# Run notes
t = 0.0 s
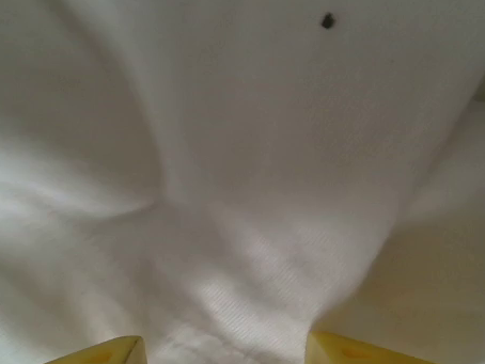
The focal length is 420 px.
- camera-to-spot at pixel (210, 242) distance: 3.6 inches
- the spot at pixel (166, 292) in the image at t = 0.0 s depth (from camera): 3.8 inches
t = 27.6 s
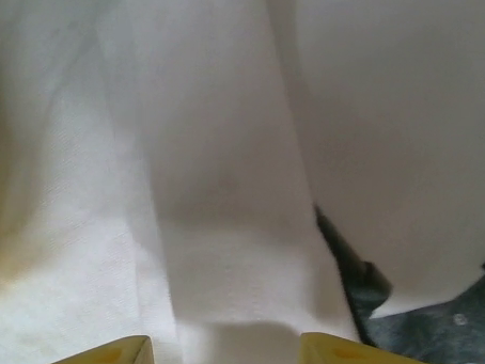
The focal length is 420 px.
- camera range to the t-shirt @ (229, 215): 4.1 inches
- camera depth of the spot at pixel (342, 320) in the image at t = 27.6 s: 4.2 inches
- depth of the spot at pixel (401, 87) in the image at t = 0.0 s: 3.0 inches
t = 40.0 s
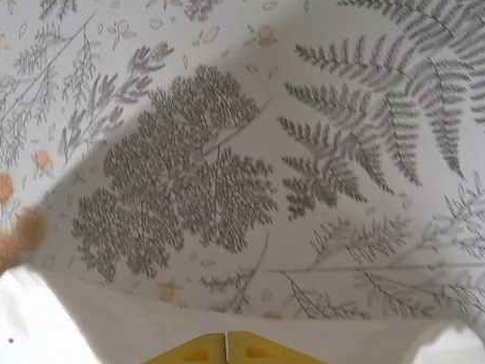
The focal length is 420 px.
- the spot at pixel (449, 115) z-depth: 7.7 inches
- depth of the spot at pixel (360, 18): 8.2 inches
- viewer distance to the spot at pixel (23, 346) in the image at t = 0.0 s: 4.2 inches
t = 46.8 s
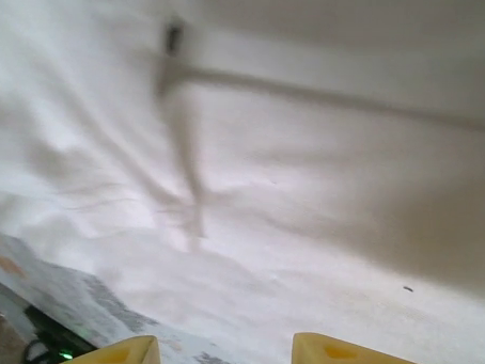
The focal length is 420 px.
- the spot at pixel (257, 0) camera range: 3.3 inches
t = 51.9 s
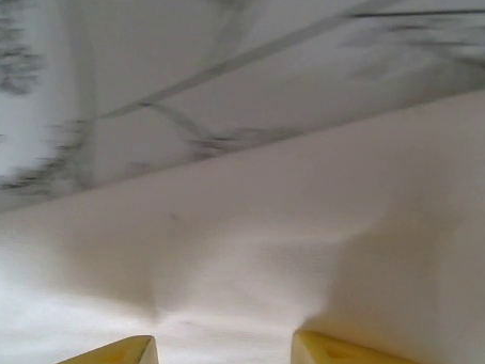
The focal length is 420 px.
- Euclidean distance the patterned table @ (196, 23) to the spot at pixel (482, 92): 1.7 inches
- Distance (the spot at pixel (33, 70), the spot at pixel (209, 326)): 2.6 inches
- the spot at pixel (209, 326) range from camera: 3.7 inches
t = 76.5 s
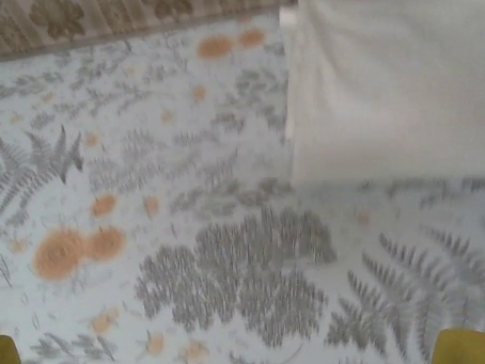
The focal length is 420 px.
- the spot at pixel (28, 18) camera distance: 19.6 inches
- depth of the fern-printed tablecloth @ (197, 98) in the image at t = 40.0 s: 9.5 inches
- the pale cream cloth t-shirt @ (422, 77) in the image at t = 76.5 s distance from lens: 13.9 inches
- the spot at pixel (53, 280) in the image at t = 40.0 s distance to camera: 11.0 inches
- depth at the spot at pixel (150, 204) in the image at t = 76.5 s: 14.1 inches
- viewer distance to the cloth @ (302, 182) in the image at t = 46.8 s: 4.1 inches
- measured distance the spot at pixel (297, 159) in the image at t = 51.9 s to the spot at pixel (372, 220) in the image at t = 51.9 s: 0.6 inches
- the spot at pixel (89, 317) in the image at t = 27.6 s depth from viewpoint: 5.1 inches
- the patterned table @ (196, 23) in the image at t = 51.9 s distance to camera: 2.7 inches
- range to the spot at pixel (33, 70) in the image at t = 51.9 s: 3.2 inches
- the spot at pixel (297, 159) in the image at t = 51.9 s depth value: 2.8 inches
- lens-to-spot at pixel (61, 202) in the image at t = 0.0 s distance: 3.8 inches
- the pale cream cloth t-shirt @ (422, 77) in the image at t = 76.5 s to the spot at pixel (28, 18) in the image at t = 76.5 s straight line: 17.7 inches
